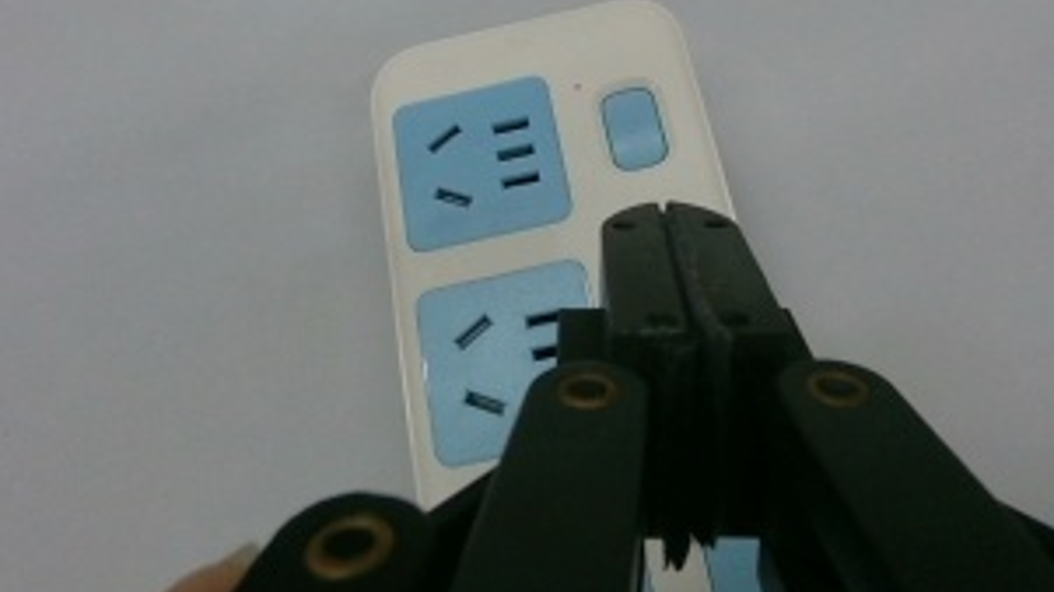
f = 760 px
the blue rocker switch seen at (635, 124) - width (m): 0.012
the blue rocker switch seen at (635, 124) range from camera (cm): 16.0
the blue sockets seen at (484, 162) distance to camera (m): 0.160
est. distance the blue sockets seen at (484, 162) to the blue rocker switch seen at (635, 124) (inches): 1.3
